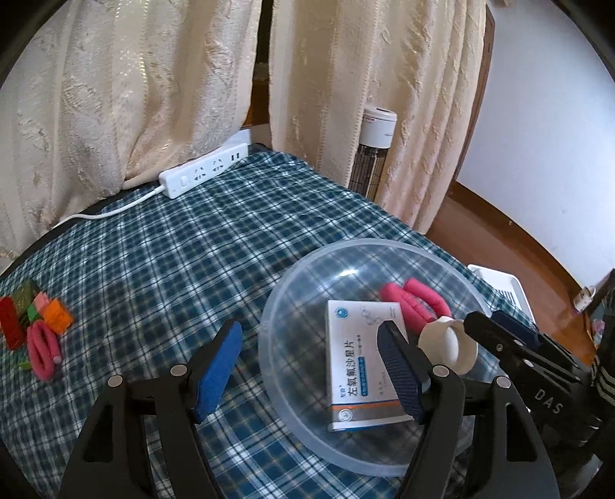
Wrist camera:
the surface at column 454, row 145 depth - 100.3 centimeters
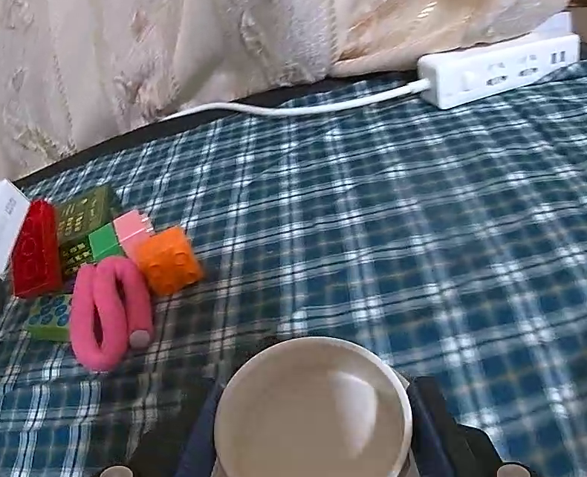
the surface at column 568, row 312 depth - 19.0 centimeters
